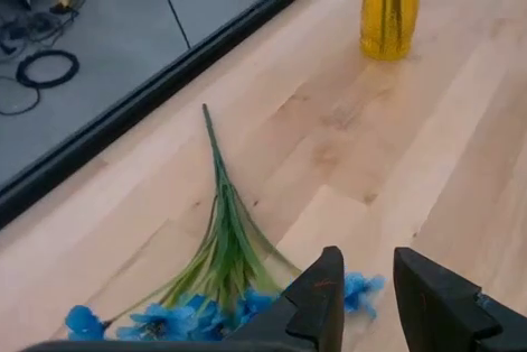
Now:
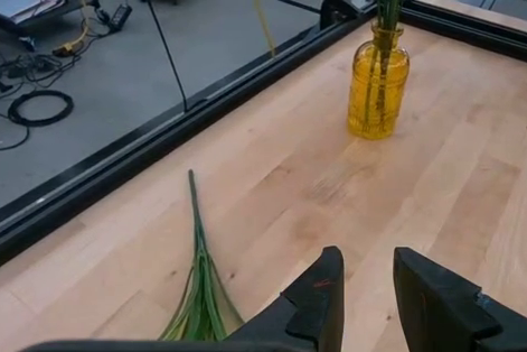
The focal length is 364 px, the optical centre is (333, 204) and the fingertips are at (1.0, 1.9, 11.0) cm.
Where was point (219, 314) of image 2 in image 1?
[246, 239]
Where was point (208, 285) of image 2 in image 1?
[234, 214]
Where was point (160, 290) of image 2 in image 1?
[187, 219]
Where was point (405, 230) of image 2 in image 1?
[428, 151]
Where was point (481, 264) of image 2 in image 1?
[508, 180]
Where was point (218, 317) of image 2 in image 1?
[247, 241]
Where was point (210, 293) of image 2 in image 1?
[237, 221]
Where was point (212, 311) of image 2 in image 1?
[239, 234]
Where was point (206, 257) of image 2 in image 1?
[229, 186]
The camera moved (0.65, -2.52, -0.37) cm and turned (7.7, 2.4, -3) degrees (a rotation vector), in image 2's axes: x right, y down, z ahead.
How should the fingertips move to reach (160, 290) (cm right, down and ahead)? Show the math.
Same point in image 1: (187, 219)
Lens distortion: small
With the camera's turn undone = (187, 219) rotated by (-7.7, -2.4, 3) degrees = (165, 261)
Shift in y = 261 - 290 = -29 px
Pixels from centre = 261 - 204 = 57 px
Depth = (focal length × move down - pixels from centre × move ahead) / shift = (364 × (-2.52) - 57 × (-0.37)) / (-29) = (-917.28 - (-21.09)) / (-29) = -896.19 / (-29) = 30.9 cm
Right of the camera ≈ -14.8 cm
Down from the camera ≈ 7.4 cm
Offset = (right, down, depth) - fingertips = (-14.8, 7.4, 30.9) - (1.0, 1.9, 11.0) = (-15.8, 5.5, 19.9) cm
If I closed now, would that point be between the fingertips? no
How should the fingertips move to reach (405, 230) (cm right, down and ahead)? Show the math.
Same point in image 1: (428, 151)
Lens distortion: small
With the camera's turn undone = (428, 151) rotated by (-7.7, -2.4, 3) degrees = (412, 205)
Shift in y = 205 - 230 = -25 px
Pixels from centre = 205 - 204 = 1 px
Depth = (focal length × move down - pixels from centre × move ahead) / shift = (364 × (-2.52) - 1 × (-0.37)) / (-25) = (-917.28 - (-0.37)) / (-25) = -916.91 / (-25) = 36.7 cm
Right of the camera = (x - centre x) × depth / focal length = (405 - 333) × 36.7 / 364 = 7.3 cm
Down from the camera = (y - centre y) × depth / focal length = (230 - 204) × 36.7 / 364 = 2.6 cm
Offset = (right, down, depth) - fingertips = (7.3, 2.6, 36.7) - (1.0, 1.9, 11.0) = (6.3, 0.7, 25.7) cm
If I closed now, would that point be between the fingertips? no
